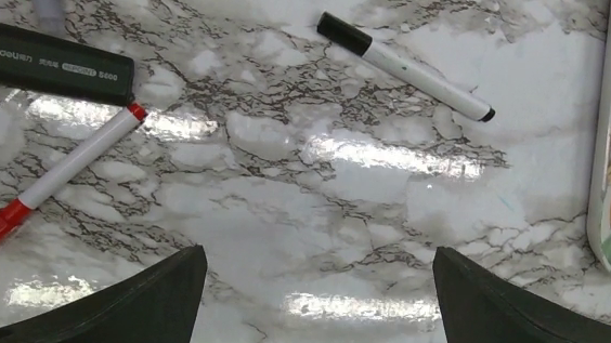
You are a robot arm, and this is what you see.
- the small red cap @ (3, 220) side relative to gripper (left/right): left
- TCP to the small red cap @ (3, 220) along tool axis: 0.04 m
